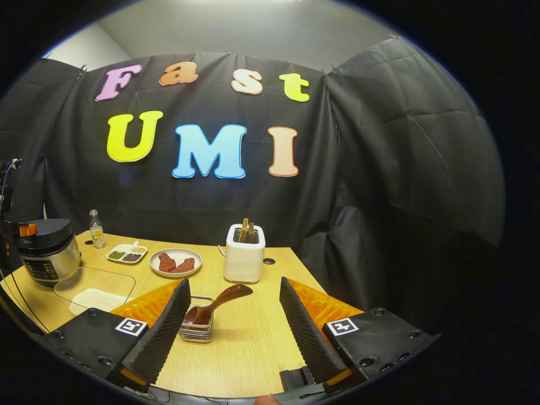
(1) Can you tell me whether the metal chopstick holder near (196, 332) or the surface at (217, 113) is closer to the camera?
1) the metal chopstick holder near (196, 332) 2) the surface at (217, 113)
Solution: 1)
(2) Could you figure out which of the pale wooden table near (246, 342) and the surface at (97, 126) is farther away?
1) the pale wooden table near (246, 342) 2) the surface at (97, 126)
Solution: 2)
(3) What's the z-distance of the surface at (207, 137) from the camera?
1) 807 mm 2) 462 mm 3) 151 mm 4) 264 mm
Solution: 1)
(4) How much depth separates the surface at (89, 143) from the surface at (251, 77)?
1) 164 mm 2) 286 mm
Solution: 2)
